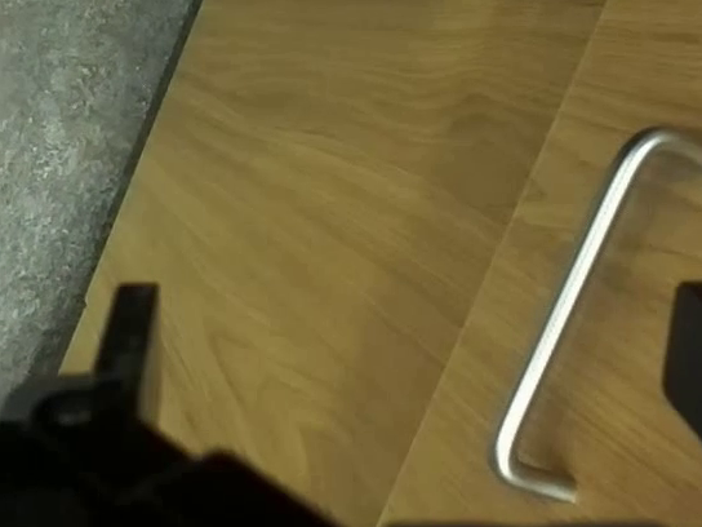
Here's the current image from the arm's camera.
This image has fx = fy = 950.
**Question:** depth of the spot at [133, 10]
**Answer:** Its depth is about 91.0 cm.

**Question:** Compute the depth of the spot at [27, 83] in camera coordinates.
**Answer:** 88.5 cm or so.

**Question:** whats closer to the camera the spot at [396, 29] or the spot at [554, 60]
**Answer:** The spot at [554, 60] is nearer.

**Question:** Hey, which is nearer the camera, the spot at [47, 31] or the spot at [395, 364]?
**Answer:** the spot at [395, 364]

